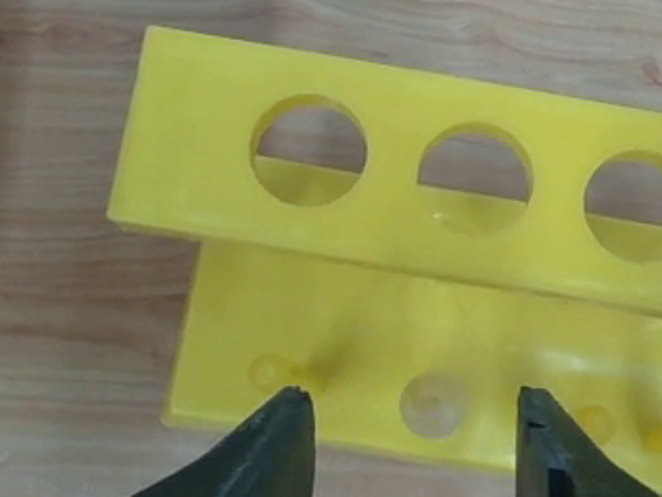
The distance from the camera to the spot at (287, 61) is 0.175m.
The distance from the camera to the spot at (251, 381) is 0.240m.
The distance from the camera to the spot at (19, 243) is 0.267m.
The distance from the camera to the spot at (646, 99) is 0.262m.
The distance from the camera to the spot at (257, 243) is 0.169m.
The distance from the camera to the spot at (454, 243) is 0.166m.
